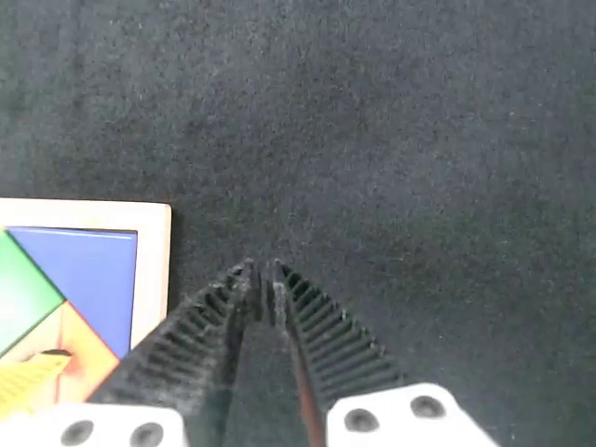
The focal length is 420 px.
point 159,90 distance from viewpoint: 16.4 cm
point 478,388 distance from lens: 15.9 cm
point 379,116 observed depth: 16.3 cm
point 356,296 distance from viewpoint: 16.1 cm
